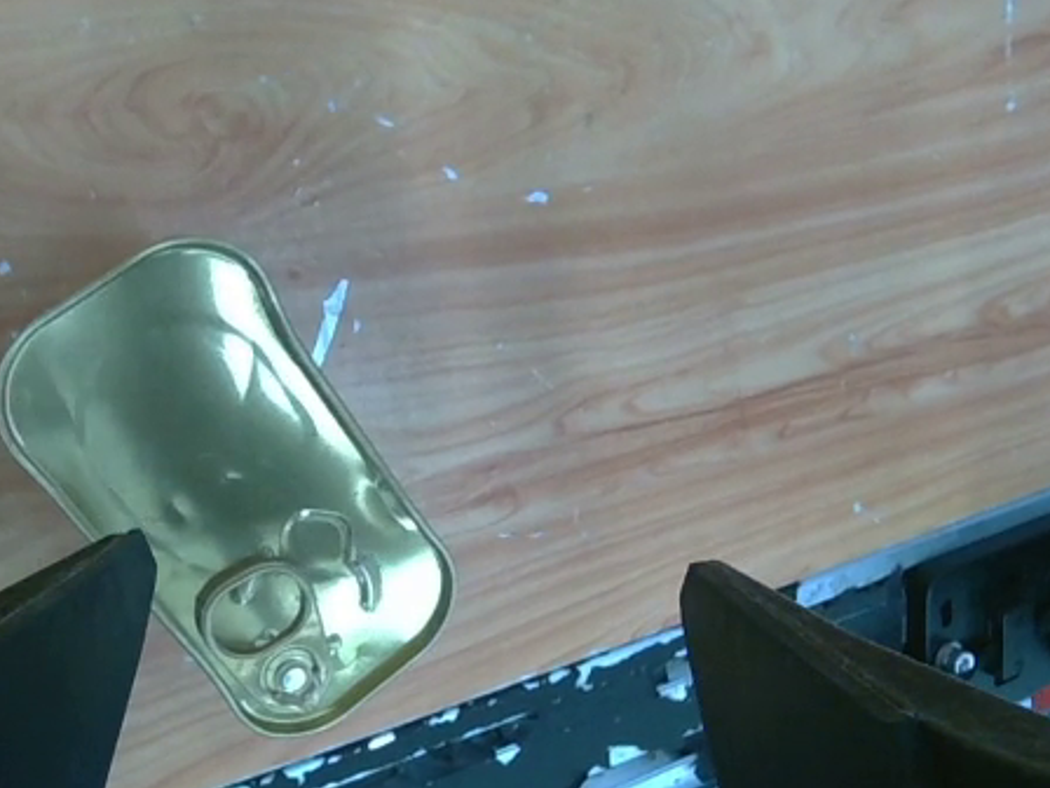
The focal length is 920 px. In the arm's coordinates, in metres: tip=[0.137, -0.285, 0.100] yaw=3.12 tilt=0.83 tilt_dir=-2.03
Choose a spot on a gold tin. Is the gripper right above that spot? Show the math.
Gold tin: pixel (165, 404)
Going straight down, the gripper lands at: (331, 523)
Offset right in the image ~ -0.034 m
Offset up in the image ~ 0.024 m
Image right, in the arm's axes = (cos(yaw), sin(yaw)) = (cos(3.12), sin(3.12)) = (-1.000, 0.022)
Image up, in the arm's axes = (-sin(yaw), cos(yaw)) = (-0.022, -1.000)
Move = offset right * image right + offset up * image up = -0.034 * (-1.000, 0.022) + 0.024 * (-0.022, -1.000) = (0.033, -0.025) m
Goal = tip + move = (0.137, -0.285) + (0.033, -0.025) = (0.170, -0.310) m
Length of the move = sqrt(0.033**2 + (-0.025)**2) = 0.041 m
Lined up (within 0.02 m)? 0.041 >= 0.02, so no
